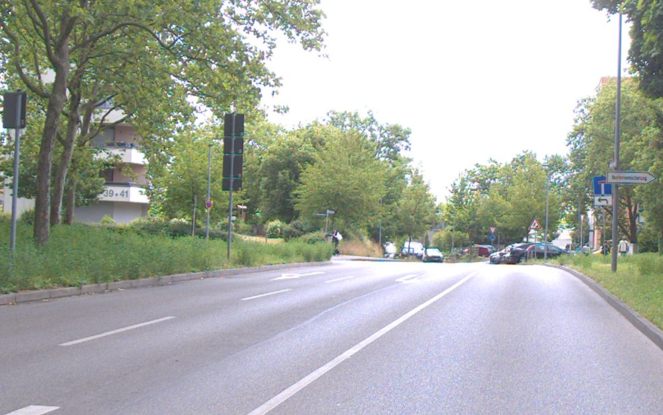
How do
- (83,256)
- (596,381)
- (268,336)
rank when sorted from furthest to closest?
1. (83,256)
2. (268,336)
3. (596,381)

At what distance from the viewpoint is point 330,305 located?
618 inches

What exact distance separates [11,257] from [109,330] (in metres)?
4.24

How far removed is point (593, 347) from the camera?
1105 cm

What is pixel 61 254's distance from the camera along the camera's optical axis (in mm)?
18268

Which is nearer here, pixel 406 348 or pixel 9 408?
pixel 9 408

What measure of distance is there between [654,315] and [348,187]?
5190 cm

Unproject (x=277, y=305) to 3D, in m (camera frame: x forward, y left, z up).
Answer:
(15.51, 0.85, -1.49)

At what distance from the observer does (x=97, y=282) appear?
17934 mm

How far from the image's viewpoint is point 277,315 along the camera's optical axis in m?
14.0

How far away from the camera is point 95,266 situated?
18456 mm

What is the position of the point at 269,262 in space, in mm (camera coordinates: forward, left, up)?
(28405, 1793, -1527)

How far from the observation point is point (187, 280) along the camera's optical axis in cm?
2166

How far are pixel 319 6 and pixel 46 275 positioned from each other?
1035cm

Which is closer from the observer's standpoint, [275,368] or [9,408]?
[9,408]

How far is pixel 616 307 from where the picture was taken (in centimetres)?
1602

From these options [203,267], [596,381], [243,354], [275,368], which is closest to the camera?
[596,381]

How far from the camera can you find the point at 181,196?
2345 inches

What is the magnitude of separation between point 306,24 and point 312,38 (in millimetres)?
452

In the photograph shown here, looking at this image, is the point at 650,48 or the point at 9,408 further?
the point at 650,48

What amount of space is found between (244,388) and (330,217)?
189 ft

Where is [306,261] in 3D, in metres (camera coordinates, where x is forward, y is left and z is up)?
(31.88, 0.80, -1.70)

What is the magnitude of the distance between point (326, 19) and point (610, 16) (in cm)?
679
